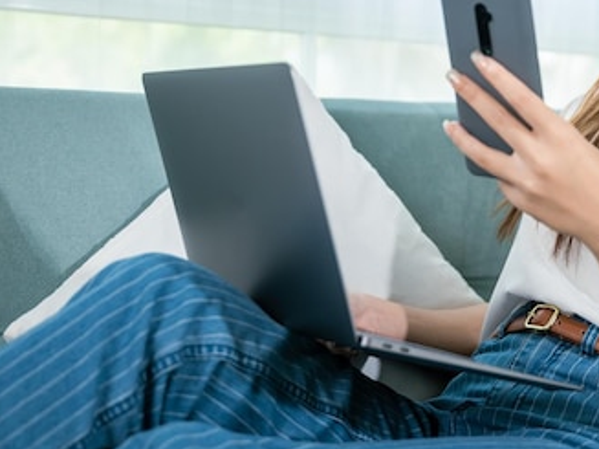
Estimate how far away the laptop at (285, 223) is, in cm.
114.8
